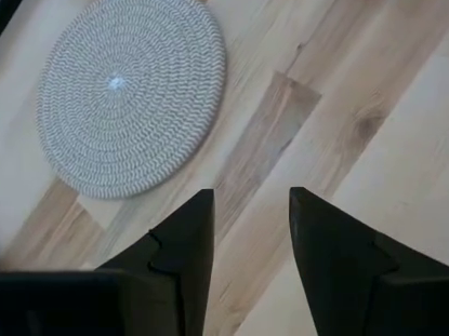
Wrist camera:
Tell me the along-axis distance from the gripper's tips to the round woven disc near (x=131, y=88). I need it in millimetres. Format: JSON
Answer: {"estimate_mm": 205}
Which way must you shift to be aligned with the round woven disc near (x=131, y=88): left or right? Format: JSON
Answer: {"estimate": "left"}
